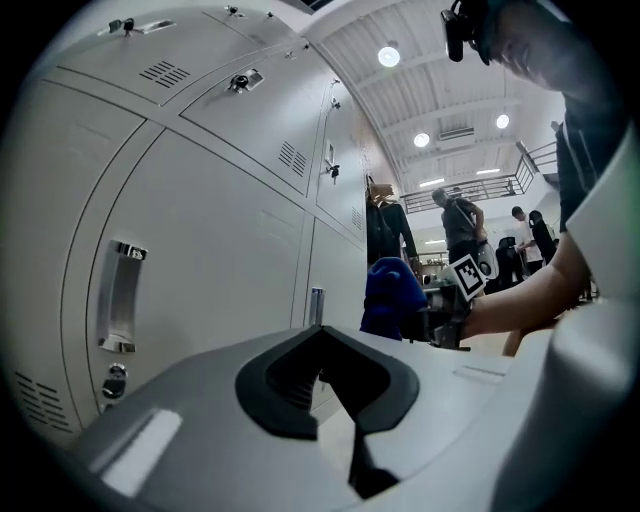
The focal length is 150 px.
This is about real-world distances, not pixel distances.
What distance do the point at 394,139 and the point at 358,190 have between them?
16.287ft

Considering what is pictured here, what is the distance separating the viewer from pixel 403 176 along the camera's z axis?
433.6cm

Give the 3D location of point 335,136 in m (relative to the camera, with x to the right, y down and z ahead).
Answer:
(0.054, -0.444, 0.476)

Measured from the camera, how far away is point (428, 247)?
4241 mm

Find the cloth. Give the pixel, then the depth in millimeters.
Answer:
(389, 296), 194 millimeters

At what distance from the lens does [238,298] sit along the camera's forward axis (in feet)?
0.577

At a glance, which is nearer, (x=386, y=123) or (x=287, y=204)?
(x=287, y=204)

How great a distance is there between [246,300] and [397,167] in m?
5.636

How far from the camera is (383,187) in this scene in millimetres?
1386

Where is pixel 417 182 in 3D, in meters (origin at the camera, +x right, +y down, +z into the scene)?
(3.241, -2.452, 4.286)

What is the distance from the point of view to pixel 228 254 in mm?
173

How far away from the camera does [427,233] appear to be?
4.213 meters

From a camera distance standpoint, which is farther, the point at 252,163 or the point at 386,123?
the point at 386,123

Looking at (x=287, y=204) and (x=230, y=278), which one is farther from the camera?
(x=287, y=204)

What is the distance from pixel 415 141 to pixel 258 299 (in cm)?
561.8

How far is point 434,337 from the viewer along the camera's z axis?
19.7 centimetres

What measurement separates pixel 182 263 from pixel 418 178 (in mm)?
5865

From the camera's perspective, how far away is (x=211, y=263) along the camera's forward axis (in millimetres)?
156
